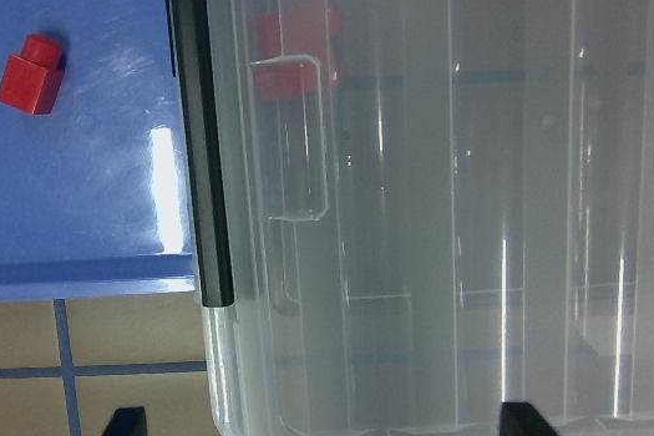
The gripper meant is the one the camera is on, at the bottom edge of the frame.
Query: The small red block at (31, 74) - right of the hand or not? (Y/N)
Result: N
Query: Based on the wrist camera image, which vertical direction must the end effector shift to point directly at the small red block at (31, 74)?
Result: up
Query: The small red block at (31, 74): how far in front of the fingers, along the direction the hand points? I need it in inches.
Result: 11.5
